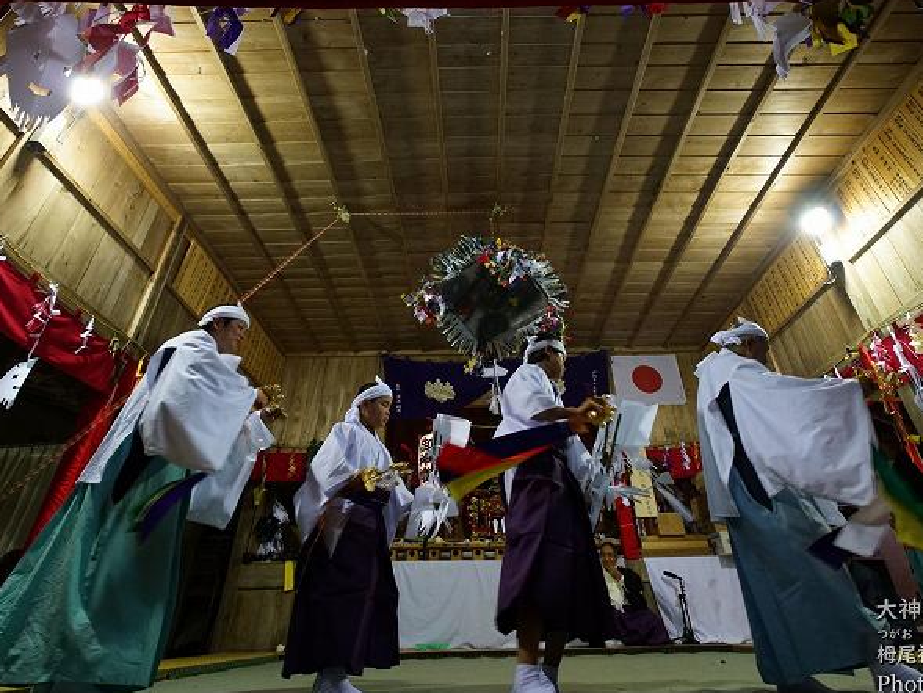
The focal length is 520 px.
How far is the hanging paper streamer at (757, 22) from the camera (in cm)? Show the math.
Opposite edges: (729, 16), (776, 16)
Real size ≈ 23.8 cm
Apparent size = 776 − 729 = 47 px
Distance = focal length × real size / apparent size = 520 × 23.8 / 47 = 263.3 cm
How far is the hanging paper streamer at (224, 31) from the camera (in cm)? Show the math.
Opposite edges: (224, 7), (225, 53)
Real size ≈ 26.5 cm
Apparent size = √((225 − 224)² + (53 − 7)²) = 46 px
Distance = focal length × real size / apparent size = 520 × 26.5 / 46 = 299.6 cm
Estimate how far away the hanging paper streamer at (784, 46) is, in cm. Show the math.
Opposite edges: (809, 17), (776, 73)
Real size ≈ 29.4 cm
Apparent size = √((809 − 776)² + (73 − 17)²) = 65 px
Distance = focal length × real size / apparent size = 520 × 29.4 / 65 = 235.2 cm
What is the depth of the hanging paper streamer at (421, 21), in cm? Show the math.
Opposite edges: (401, 12), (448, 13)
Real size ≈ 24.7 cm
Apparent size = √((448 − 401)² + (13 − 12)²) = 47 px
Distance = focal length × real size / apparent size = 520 × 24.7 / 47 = 273.3 cm
